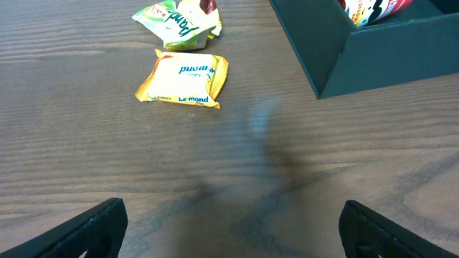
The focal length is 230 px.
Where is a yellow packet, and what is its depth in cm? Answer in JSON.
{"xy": [185, 79], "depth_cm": 21.7}
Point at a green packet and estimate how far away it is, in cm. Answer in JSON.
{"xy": [182, 29], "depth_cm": 23.7}
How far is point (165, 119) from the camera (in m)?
0.224
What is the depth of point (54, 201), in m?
0.187
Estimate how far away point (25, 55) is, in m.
0.278
